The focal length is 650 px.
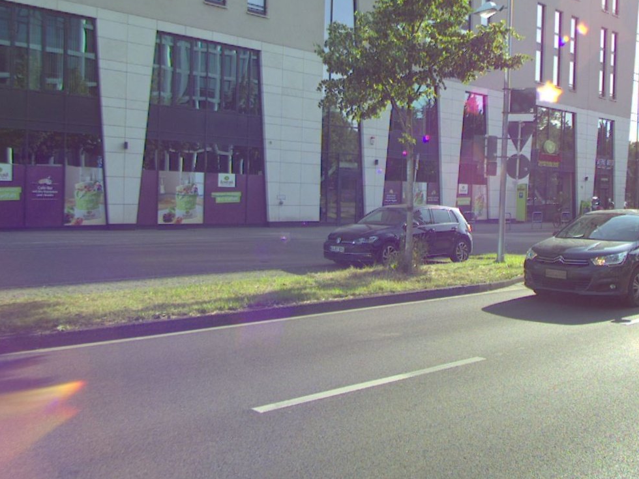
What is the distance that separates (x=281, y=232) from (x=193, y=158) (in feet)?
13.9

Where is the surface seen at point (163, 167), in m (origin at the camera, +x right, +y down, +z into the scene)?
(-5.60, -2.49, 23.26)

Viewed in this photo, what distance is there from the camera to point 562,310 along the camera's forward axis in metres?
9.33

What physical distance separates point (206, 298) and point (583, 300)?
5.87 meters

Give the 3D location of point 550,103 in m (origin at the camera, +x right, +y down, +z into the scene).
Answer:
(14.12, -8.00, 38.98)

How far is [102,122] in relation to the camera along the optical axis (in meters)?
21.5

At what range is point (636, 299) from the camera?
10.0 meters

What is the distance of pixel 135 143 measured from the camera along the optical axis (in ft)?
73.2

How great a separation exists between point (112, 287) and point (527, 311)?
668 centimetres

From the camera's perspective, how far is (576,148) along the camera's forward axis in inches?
1633

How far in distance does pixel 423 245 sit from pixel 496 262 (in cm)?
315

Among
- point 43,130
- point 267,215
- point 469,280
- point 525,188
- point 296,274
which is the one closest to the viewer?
point 469,280

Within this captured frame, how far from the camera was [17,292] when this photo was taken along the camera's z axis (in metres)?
10.3

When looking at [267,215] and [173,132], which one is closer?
[173,132]

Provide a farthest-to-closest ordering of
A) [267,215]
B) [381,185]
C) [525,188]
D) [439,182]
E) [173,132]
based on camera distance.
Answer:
[525,188] → [439,182] → [381,185] → [267,215] → [173,132]

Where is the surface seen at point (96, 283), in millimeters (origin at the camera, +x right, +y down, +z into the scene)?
(-3907, 725, 11458)

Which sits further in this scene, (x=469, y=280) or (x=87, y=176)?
(x=87, y=176)

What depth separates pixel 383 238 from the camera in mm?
14554

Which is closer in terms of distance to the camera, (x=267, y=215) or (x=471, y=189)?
(x=267, y=215)

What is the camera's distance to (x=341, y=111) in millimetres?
13386

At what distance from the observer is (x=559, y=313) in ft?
29.9

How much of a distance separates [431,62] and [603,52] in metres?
36.5

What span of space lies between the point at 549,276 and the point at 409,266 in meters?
2.68
